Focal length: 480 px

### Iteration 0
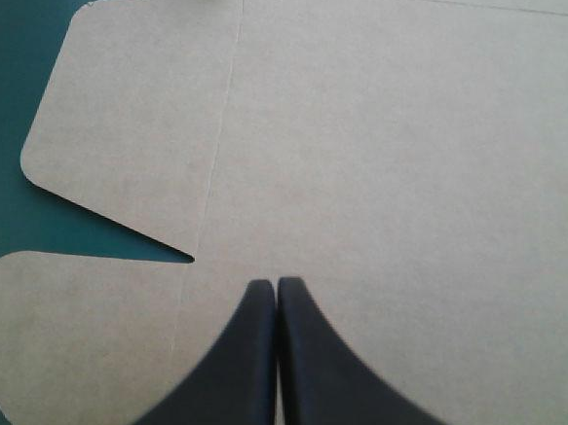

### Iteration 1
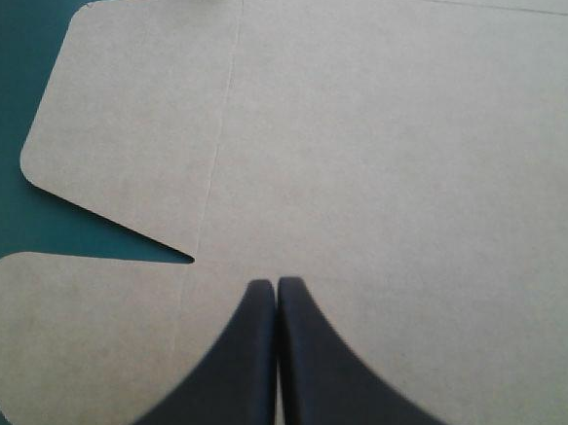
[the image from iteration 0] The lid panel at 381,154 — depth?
10.0 inches
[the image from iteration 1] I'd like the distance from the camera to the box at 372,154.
10.0 inches
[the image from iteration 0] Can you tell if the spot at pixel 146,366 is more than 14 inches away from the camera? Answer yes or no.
no
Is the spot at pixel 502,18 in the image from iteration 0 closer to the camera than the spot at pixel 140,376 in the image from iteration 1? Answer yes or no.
no
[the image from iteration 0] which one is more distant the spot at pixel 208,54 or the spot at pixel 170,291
the spot at pixel 208,54
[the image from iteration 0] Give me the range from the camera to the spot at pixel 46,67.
10.2 inches
